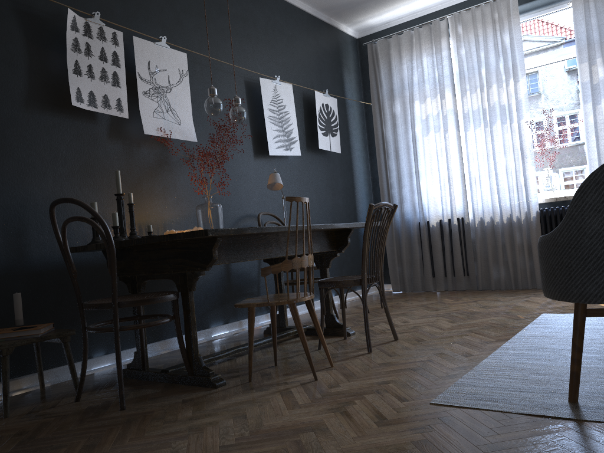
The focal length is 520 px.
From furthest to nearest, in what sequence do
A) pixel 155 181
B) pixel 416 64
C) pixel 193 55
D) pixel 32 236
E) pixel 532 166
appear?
pixel 416 64 > pixel 532 166 > pixel 193 55 > pixel 155 181 > pixel 32 236

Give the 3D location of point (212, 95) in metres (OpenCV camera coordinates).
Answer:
(-0.52, -0.82, 3.07)

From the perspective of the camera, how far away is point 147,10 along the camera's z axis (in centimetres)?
361

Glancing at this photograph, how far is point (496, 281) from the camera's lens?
511 cm

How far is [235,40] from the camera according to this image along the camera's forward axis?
14.2ft

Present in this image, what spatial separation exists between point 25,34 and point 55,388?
1.93 m

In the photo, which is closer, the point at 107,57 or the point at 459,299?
the point at 107,57

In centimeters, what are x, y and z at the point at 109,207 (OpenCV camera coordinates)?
(-119, -17, 323)

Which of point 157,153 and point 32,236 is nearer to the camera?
point 32,236

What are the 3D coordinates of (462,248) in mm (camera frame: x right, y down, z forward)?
(1629, 134, 5321)

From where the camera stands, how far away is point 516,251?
495 cm

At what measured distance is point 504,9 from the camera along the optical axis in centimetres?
498

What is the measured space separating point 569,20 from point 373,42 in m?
1.93

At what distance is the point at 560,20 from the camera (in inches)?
199

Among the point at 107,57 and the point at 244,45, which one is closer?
the point at 107,57

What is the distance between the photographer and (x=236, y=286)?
4.09 metres

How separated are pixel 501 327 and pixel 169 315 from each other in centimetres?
200

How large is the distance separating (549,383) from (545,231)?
3253 mm

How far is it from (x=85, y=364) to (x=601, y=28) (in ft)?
15.6

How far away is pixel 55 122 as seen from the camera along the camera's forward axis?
9.83 ft

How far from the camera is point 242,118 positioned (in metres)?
3.30

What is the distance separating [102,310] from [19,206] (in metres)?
0.76

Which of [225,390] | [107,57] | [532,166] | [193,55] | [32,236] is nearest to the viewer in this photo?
[225,390]
